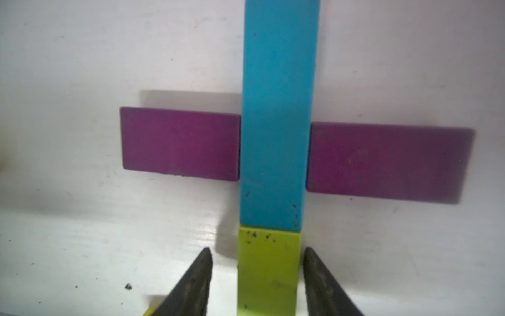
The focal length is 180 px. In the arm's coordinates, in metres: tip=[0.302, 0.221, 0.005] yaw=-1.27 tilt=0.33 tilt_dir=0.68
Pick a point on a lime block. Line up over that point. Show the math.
Lime block: pixel (268, 270)
Where the gripper would land: (254, 258)
Gap right in the image ≈ 0.008 m
Gap up in the image ≈ 0.007 m (measured parallel to the ground, though from here the point appears below the landing spot)
Image right, in the arm's axes = (cos(yaw), sin(yaw)) = (cos(-1.27), sin(-1.27)) = (0.296, -0.955)
Image up, in the arm's axes = (-sin(yaw), cos(yaw)) = (0.955, 0.296)
Move = gap right × image right + gap up × image up = 0.008 × (0.296, -0.955) + 0.007 × (0.955, 0.296) = (0.009, -0.006) m
New position = tip + move = (0.302, 0.221) + (0.009, -0.006) = (0.311, 0.215) m
Distance to move = √(0.009² + (-0.006)²) = 0.011 m
Lined up before the move (within 0.02 m)? 0.011 < 0.02, so yes
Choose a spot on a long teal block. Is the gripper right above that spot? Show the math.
Long teal block: pixel (277, 109)
Where the gripper would land: (254, 258)
Gap right in the image ≈ 0.010 m
Gap up in the image ≈ 0.071 m
Image right, in the arm's axes = (cos(yaw), sin(yaw)) = (cos(-1.27), sin(-1.27)) = (0.296, -0.955)
Image up, in the arm's axes = (-sin(yaw), cos(yaw)) = (0.955, 0.296)
Move = gap right × image right + gap up × image up = 0.010 × (0.296, -0.955) + 0.071 × (0.955, 0.296) = (0.071, 0.011) m
New position = tip + move = (0.302, 0.221) + (0.071, 0.011) = (0.373, 0.232) m
Distance to move = √(0.071² + 0.011²) = 0.072 m
Lined up (within 0.02 m)? 0.072 ≥ 0.02, so no
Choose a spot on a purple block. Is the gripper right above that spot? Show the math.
Purple block: pixel (180, 143)
Where the gripper would land: (254, 258)
Gap right in the image ≈ -0.031 m
Gap up in the image ≈ 0.058 m
Image right, in the arm's axes = (cos(yaw), sin(yaw)) = (cos(-1.27), sin(-1.27)) = (0.296, -0.955)
Image up, in the arm's axes = (-sin(yaw), cos(yaw)) = (0.955, 0.296)
Move = gap right × image right + gap up × image up = -0.031 × (0.296, -0.955) + 0.058 × (0.955, 0.296) = (0.046, 0.047) m
New position = tip + move = (0.302, 0.221) + (0.046, 0.047) = (0.348, 0.268) m
Distance to move = √(0.046² + 0.047²) = 0.066 m
Lined up (within 0.02 m)? 0.066 ≥ 0.02, so no
